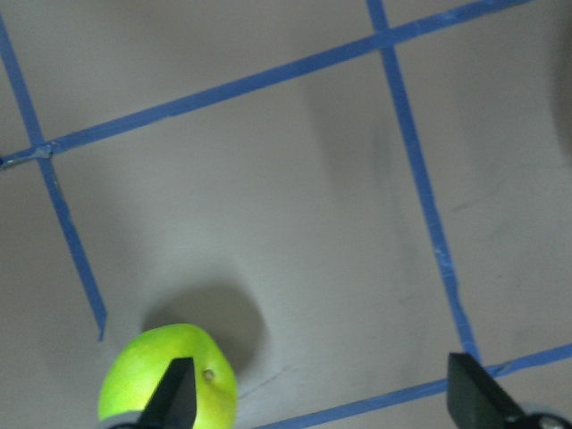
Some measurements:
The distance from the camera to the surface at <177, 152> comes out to 280mm.
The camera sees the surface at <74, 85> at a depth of 276mm.
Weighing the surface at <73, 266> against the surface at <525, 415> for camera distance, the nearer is the surface at <525, 415>.
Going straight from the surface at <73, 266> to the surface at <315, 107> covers 201mm.
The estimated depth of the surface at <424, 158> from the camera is 275mm.
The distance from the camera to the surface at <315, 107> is 273mm.
